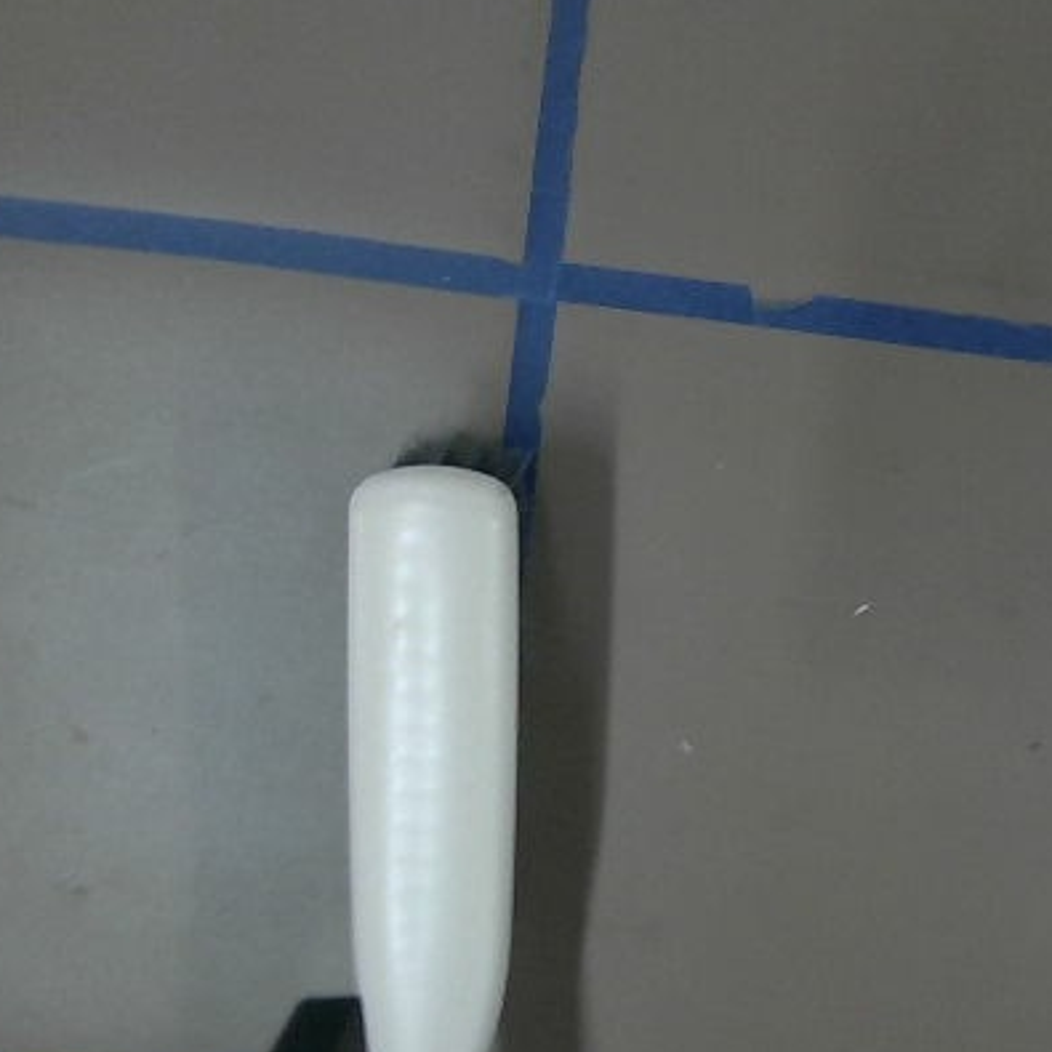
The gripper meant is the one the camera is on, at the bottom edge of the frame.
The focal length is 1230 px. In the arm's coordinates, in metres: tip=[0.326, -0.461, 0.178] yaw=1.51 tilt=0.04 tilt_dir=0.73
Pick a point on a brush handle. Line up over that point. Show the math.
Brush handle: pixel (432, 629)
Spot straight below the gripper: (676, 709)
Error right in the image ≈ -0.056 m
Error up in the image ≈ 0.034 m
Image right, in the arm's axes = (cos(yaw), sin(yaw)) = (cos(1.51), sin(1.51)) = (0.061, 0.998)
Image up, in the arm's axes = (-sin(yaw), cos(yaw)) = (-0.998, 0.061)
Move = error right × image right + error up × image up = -0.056 × (0.061, 0.998) + 0.034 × (-0.998, 0.061) = (-0.037, -0.054) m
New position = tip + move = (0.326, -0.461) + (-0.037, -0.054) = (0.289, -0.515) m
Length of the move = √((-0.037)² + (-0.054)²) = 0.065 m
Lined up to begin with (within 0.02 m)? 0.065 ≥ 0.02, so no
